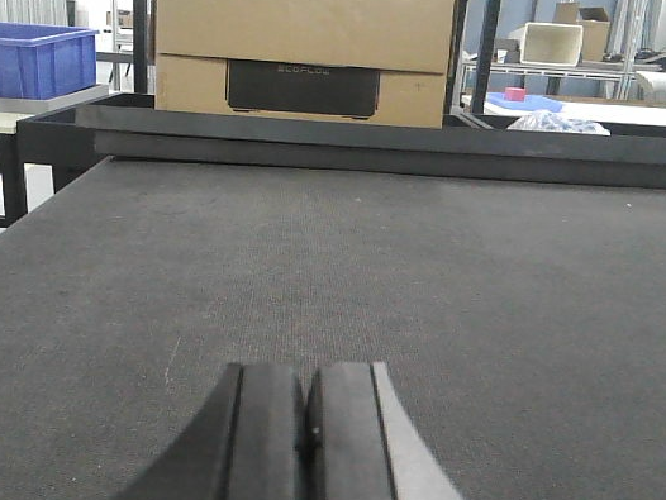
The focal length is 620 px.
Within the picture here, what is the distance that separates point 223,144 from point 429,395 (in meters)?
0.630

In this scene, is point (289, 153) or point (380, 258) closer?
point (380, 258)

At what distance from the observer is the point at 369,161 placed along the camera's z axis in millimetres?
969

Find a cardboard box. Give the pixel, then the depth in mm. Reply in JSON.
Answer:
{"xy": [303, 44], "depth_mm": 927}

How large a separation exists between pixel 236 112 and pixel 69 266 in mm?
454

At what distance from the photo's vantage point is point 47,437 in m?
0.348

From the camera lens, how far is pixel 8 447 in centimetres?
33.8

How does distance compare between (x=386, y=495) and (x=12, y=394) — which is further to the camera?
(x=12, y=394)

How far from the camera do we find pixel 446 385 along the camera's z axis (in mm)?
426

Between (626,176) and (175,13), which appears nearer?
(175,13)

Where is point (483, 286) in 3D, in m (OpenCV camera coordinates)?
(0.137, 0.033, 0.588)

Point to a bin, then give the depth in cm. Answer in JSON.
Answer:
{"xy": [5, 57], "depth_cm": 137.0}

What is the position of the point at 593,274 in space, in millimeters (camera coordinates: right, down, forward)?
(257, 23, 643)

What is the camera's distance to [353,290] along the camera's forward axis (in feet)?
1.822

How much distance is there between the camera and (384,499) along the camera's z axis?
0.080 m

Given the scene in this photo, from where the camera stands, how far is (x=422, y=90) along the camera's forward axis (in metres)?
0.968

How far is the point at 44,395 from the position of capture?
0.382 m

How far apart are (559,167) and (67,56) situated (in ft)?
3.954

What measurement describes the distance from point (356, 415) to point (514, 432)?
12.51 inches

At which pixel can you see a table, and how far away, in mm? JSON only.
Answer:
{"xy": [284, 255], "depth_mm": 622}
